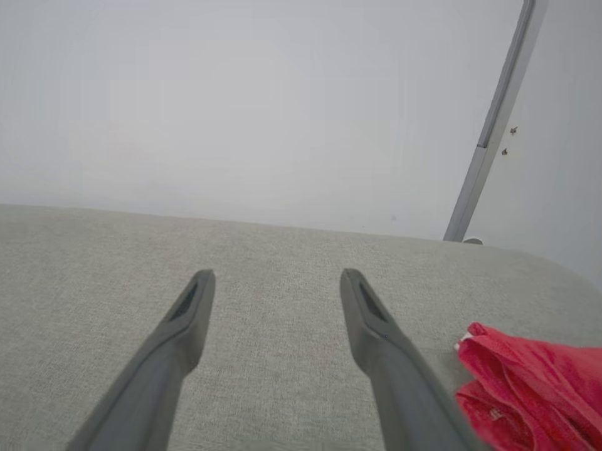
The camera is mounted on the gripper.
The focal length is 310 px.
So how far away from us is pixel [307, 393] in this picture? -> about 8.7 in
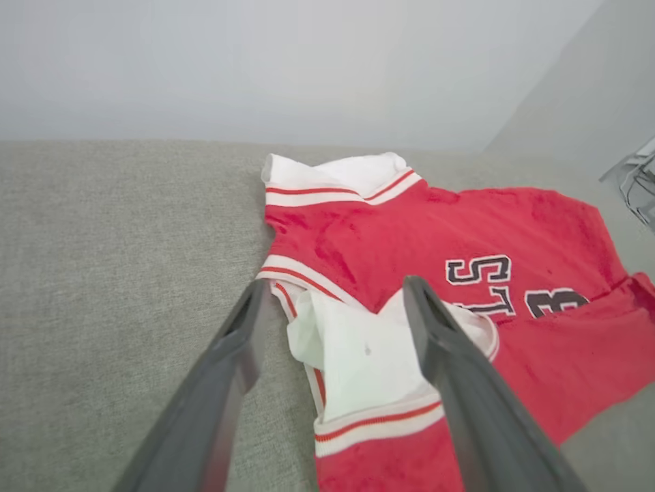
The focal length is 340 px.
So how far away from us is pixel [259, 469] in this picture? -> about 6.7 in
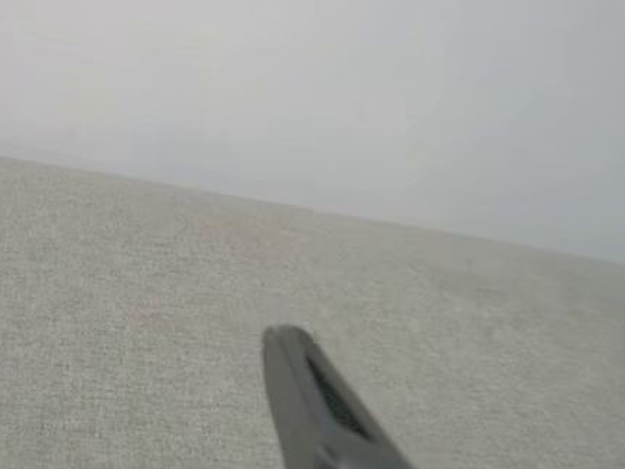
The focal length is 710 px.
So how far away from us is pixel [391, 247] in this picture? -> about 19.2 in
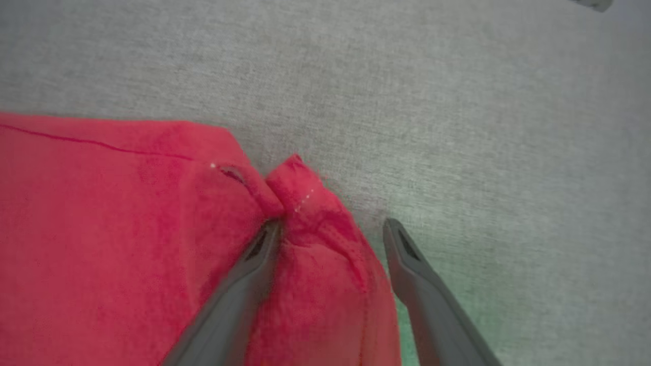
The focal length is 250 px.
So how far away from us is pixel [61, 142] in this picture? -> about 3.8 in
